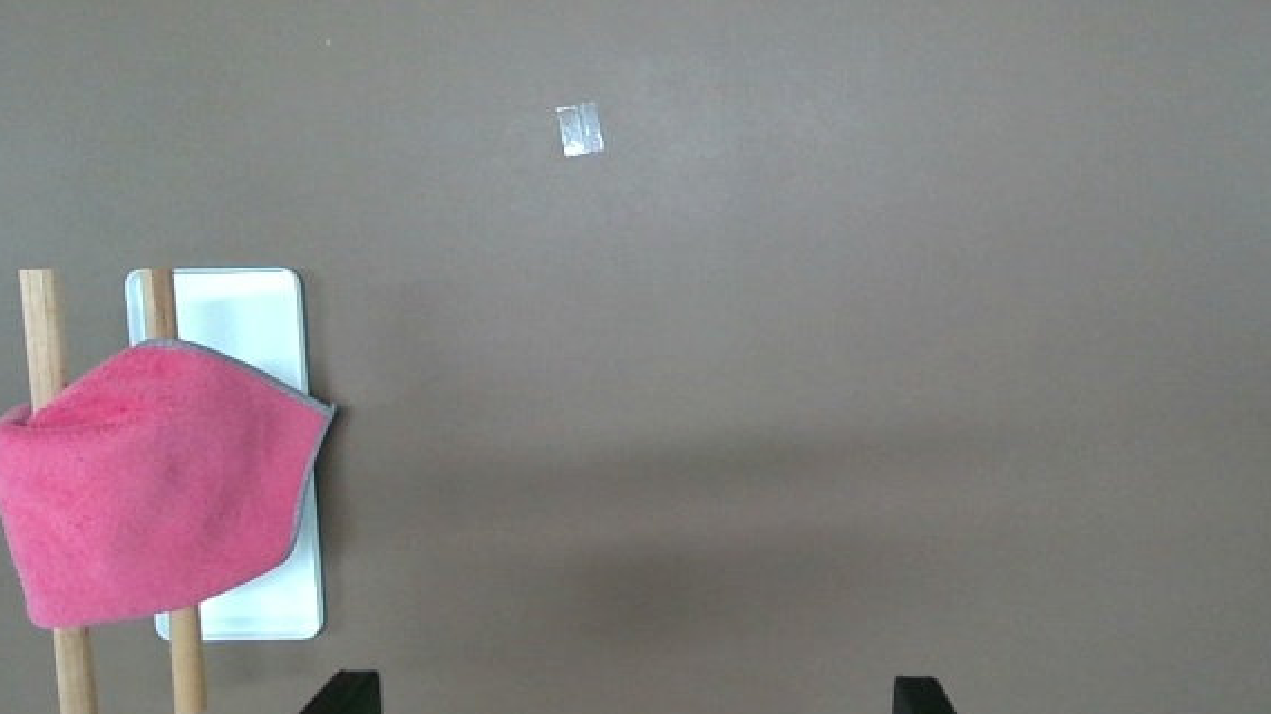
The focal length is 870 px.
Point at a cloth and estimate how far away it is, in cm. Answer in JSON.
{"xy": [150, 487], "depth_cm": 42.5}
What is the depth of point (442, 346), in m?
0.54
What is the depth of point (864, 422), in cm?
55.1
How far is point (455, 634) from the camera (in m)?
0.56
